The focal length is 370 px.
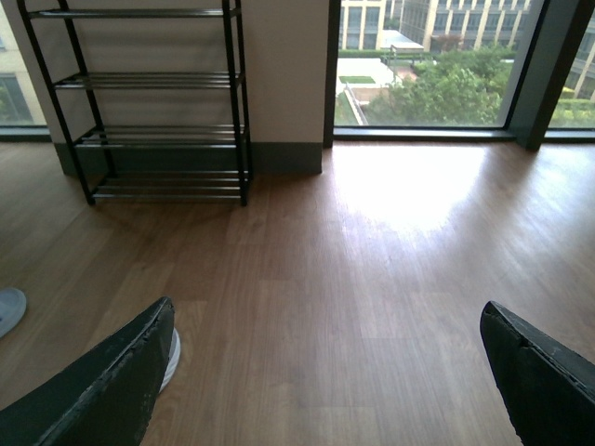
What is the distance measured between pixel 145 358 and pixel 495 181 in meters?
1.454

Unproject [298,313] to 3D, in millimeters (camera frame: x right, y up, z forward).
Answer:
(3, -179, 769)

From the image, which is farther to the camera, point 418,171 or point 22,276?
point 418,171

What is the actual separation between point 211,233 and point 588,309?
900 millimetres

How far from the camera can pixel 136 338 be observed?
79 millimetres

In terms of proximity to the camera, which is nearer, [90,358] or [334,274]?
[90,358]

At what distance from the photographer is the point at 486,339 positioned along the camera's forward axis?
9.6cm

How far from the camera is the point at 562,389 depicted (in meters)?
0.072

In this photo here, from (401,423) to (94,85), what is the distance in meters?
1.114

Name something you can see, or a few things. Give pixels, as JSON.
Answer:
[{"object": "shoe rack", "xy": [157, 103]}]

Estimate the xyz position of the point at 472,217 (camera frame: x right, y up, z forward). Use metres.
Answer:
(0.523, 0.028, 1.101)

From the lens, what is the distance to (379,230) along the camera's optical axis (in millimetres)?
1032

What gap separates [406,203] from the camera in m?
1.164

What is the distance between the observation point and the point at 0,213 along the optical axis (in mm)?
1073

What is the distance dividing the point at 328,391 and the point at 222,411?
0.177m

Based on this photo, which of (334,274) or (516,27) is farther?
(516,27)

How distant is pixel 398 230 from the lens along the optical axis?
1.034 metres

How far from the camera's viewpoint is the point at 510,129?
1.663 meters
